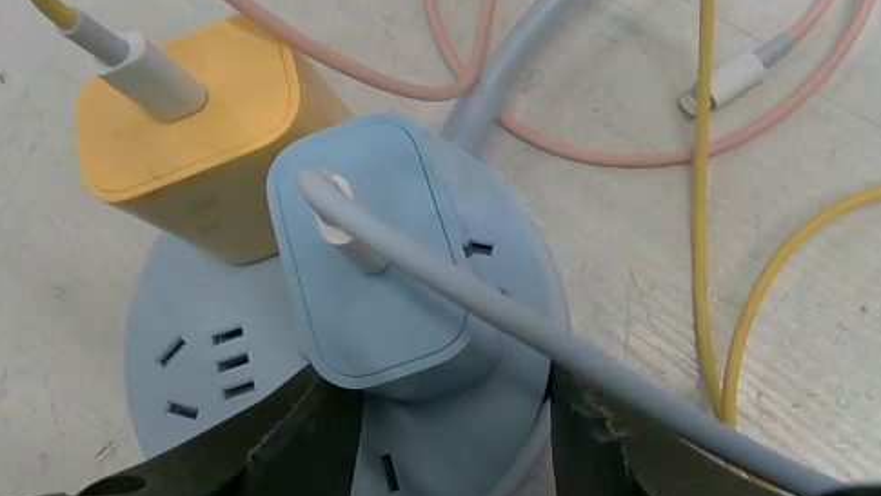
1. Suppose a robot drags the yellow plug a little to the right. Relative to the image, is that toward the centre or away from the centre?
toward the centre
2. To blur out the yellow plug for privacy, which half of the image can stay sharp, left or right?
right
3. With the picture turned half a revolution, where would the gripper lie relative to the white connector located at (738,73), left or right?
right
4. One statement says the white connector is right of the image centre; another says it is left. Which should be rejected, the second or the first?
the second
